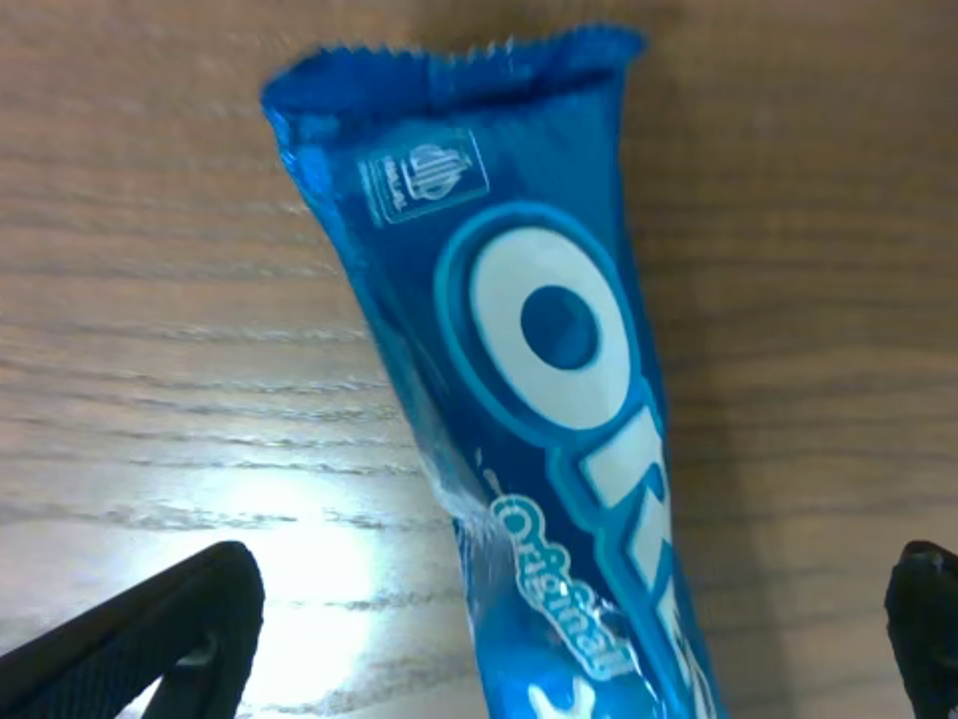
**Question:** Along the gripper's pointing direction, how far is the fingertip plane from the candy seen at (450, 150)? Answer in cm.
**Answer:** 2.3 cm

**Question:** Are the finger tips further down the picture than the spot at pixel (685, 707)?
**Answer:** no

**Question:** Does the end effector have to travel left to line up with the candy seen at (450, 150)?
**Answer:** yes

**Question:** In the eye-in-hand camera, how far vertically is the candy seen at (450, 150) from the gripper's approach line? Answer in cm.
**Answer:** up by 6.0 cm

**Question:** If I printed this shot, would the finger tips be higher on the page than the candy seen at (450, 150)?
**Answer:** no

